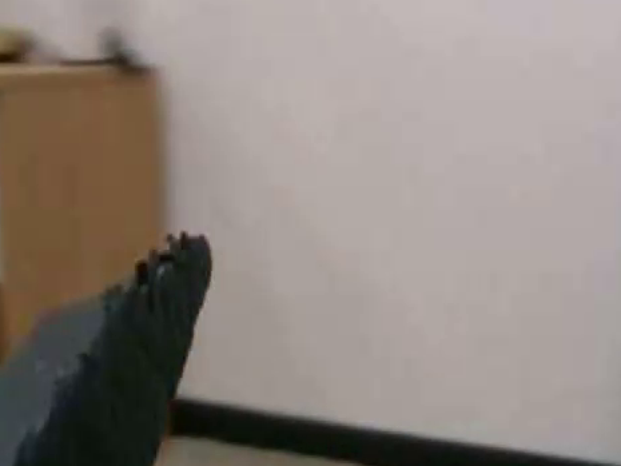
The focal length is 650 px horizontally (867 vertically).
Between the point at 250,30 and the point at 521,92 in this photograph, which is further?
the point at 250,30

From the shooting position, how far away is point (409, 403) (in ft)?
3.21

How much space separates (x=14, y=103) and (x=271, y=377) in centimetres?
47.0

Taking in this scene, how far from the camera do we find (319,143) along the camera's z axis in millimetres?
971

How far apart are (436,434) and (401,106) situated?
0.38 m

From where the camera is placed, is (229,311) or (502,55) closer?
(502,55)

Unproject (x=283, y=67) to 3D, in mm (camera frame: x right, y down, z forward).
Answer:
(-34, -180, 973)

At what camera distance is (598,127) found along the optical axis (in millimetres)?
841

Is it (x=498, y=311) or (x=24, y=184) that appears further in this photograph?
(x=498, y=311)

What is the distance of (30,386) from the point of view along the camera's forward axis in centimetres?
8.5

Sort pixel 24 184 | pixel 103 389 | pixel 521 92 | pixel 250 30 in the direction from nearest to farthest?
1. pixel 103 389
2. pixel 24 184
3. pixel 521 92
4. pixel 250 30

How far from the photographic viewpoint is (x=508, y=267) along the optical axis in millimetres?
907

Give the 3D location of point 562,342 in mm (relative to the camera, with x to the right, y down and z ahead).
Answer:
(367, 120, 897)

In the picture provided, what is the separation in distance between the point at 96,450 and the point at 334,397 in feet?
3.10

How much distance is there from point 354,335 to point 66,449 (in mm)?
922

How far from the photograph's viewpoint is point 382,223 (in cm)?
95.7

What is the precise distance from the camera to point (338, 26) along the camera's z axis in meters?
0.94

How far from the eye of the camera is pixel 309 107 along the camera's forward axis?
38.17 inches

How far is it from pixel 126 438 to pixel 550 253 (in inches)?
34.38

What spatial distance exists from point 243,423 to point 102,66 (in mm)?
451

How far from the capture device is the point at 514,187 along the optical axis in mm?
889

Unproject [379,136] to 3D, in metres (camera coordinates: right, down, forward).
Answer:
(0.104, -0.104, 0.941)

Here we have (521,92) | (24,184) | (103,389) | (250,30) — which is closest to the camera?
(103,389)
